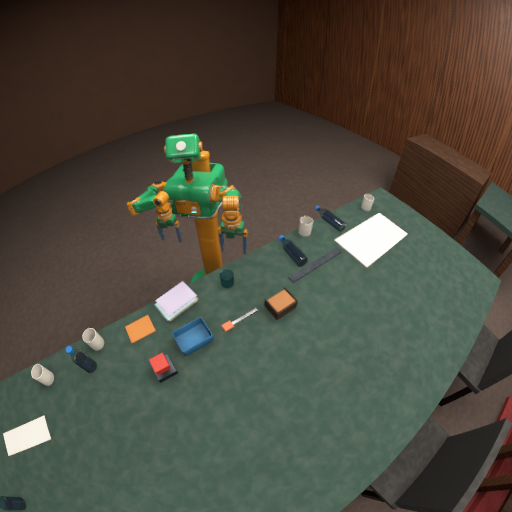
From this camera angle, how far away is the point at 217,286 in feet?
4.318

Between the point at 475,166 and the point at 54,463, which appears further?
the point at 475,166

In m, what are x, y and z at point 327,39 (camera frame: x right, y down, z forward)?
(1.466, -4.439, 4.058)

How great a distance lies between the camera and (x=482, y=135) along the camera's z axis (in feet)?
8.958

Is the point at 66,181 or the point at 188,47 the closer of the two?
the point at 66,181

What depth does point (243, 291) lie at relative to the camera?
129.9 cm

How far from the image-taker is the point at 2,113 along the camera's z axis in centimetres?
270.9

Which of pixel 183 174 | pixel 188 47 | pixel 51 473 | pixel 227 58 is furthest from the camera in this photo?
pixel 227 58

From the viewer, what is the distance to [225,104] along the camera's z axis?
5622mm

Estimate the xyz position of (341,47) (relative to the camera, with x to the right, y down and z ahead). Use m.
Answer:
(1.689, -4.118, 3.942)

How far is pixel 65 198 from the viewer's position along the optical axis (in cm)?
321.9

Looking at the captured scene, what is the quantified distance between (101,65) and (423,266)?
18.575ft

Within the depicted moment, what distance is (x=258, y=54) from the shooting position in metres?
5.112

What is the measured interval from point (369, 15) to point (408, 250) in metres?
4.659

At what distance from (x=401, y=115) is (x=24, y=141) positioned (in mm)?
6984

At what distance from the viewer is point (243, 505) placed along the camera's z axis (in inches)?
25.59

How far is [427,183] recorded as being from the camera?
2.730 m

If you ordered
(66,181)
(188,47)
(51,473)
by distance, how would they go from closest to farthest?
(51,473)
(66,181)
(188,47)

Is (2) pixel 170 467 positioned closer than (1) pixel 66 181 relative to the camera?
Yes

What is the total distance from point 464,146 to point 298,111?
3853mm

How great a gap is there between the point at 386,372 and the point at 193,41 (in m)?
6.124

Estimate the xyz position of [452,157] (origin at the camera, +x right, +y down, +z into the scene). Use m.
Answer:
(2.410, -1.208, 2.489)

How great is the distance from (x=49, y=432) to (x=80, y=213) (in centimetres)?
294.8
